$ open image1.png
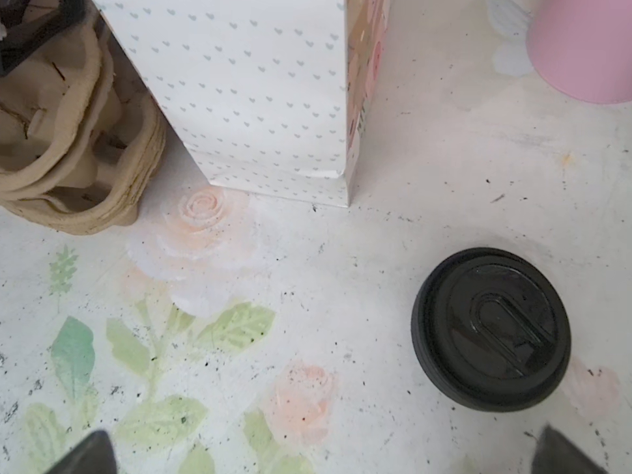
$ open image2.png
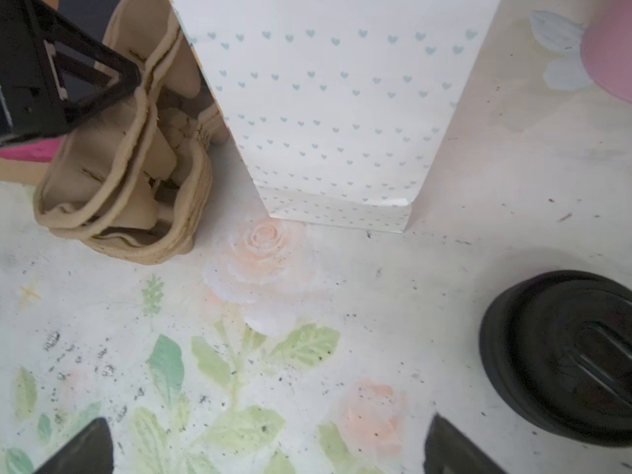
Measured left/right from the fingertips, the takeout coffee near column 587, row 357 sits 0.17m right.
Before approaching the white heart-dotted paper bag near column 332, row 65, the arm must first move 0.03m right and 0.09m up.
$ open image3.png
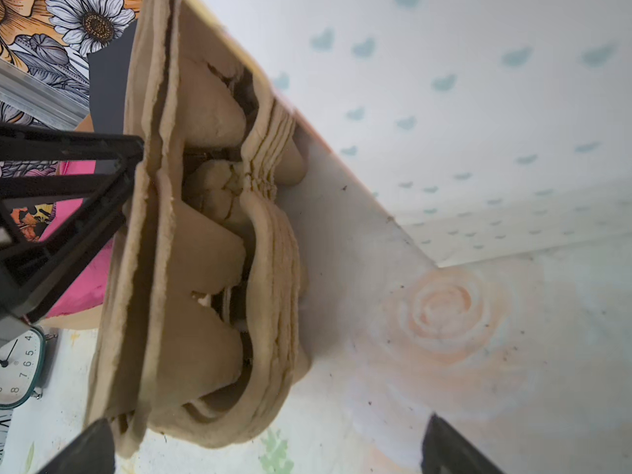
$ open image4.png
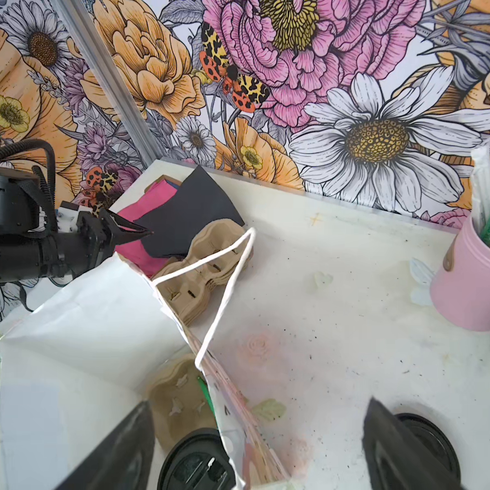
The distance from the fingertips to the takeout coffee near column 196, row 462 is 0.21m.
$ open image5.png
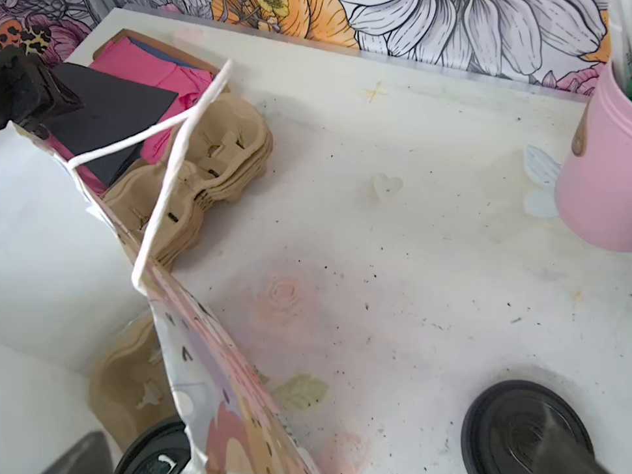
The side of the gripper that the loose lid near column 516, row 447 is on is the right.
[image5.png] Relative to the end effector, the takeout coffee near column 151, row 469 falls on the left.
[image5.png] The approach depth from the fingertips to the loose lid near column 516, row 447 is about 0.14m.
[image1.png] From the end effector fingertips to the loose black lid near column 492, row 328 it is 0.18m.
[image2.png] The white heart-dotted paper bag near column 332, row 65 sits 0.13m from the camera.
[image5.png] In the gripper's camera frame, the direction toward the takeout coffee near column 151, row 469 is down.
